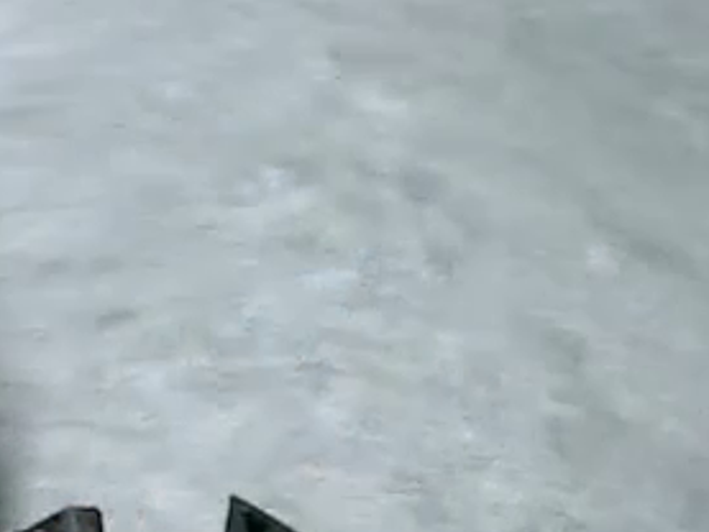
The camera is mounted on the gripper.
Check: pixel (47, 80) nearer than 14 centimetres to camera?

nope

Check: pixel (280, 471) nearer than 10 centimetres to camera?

nope

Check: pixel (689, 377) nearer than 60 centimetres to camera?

yep

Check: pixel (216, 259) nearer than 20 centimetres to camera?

nope

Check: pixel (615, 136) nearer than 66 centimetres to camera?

yep

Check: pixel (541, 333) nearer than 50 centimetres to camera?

yep

